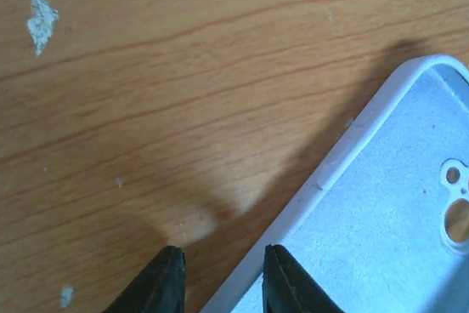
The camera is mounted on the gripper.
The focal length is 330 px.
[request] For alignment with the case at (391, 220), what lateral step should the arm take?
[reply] Right by 6.0 centimetres.
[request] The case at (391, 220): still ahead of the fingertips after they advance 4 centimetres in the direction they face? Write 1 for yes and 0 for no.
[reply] 0
